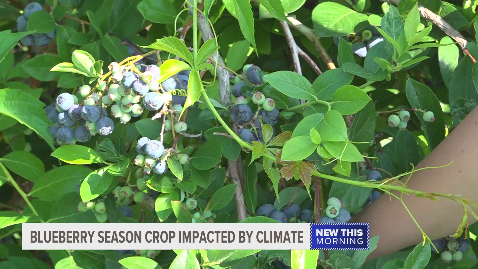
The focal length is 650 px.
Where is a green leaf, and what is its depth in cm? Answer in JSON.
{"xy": [427, 104], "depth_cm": 49.3}
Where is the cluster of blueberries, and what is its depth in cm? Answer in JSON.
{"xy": [245, 109], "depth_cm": 45.7}
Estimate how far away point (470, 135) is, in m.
0.44
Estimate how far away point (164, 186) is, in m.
0.46
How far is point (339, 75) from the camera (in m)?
0.46
